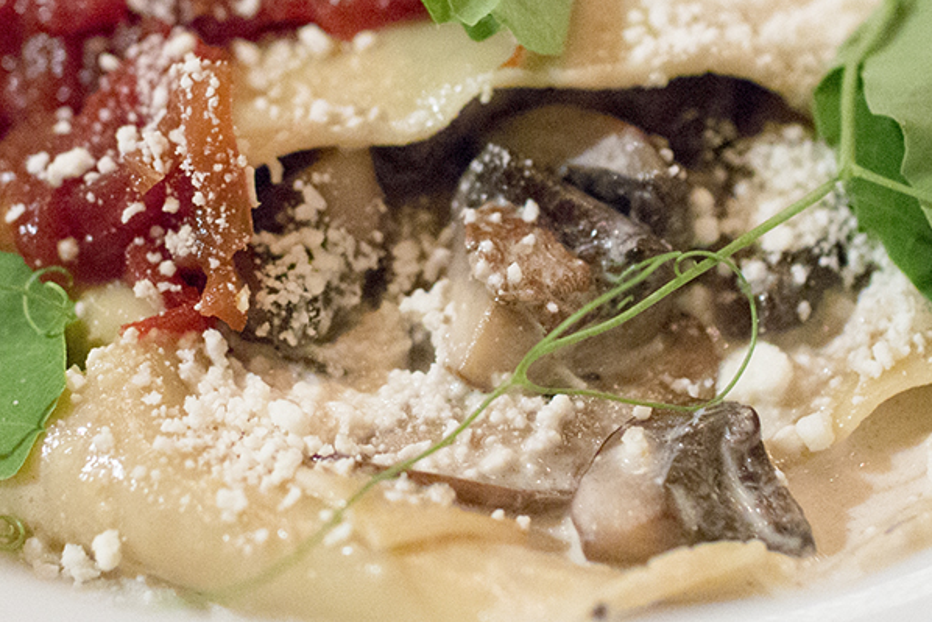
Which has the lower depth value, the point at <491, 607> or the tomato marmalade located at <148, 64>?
the point at <491, 607>

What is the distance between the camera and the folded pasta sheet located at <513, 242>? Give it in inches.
approximately 7.7 in

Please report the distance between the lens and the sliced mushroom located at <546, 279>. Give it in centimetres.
approximately 19.2 cm

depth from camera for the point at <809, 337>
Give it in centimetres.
approximately 20.4 cm

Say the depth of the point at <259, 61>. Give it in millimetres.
approximately 208 mm

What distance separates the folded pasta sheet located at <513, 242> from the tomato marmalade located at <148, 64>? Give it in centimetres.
approximately 4.1 cm

